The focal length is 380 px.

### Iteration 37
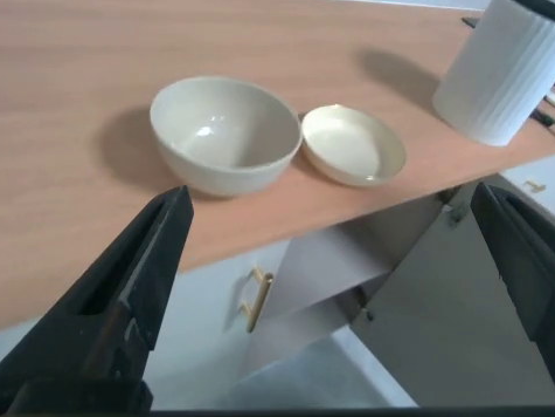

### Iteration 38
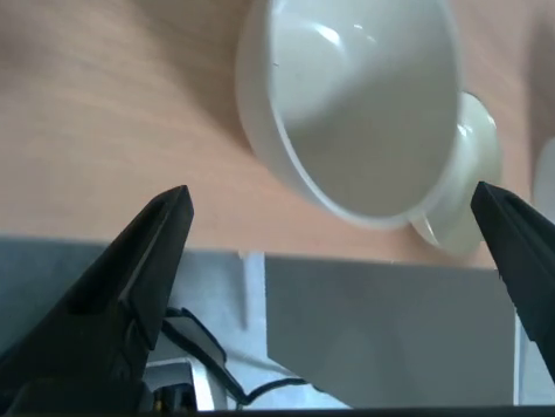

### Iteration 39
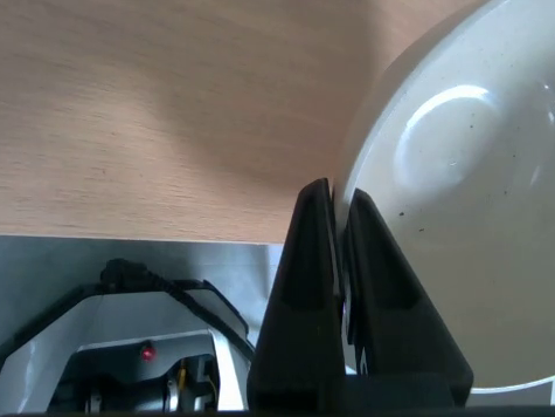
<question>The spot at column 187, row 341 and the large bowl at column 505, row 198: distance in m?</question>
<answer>0.699</answer>
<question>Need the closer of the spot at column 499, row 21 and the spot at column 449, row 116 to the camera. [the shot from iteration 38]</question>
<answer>spot at column 449, row 116</answer>
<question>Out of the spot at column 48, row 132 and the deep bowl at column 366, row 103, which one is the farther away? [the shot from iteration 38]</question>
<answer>deep bowl at column 366, row 103</answer>
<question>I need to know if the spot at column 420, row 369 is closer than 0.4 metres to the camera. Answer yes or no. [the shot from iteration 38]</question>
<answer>No.</answer>
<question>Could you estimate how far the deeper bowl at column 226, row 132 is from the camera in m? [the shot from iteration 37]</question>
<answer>0.436</answer>
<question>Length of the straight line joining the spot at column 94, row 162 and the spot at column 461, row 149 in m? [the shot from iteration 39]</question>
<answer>0.136</answer>
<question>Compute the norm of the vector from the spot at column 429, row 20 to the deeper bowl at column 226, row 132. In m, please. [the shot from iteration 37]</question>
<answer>0.879</answer>
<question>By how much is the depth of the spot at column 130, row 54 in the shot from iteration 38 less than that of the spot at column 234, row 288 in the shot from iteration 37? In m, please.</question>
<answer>0.280</answer>
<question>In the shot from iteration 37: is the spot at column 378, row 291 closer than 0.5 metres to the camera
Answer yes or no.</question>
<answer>No.</answer>
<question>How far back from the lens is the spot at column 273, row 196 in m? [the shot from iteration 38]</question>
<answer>0.216</answer>
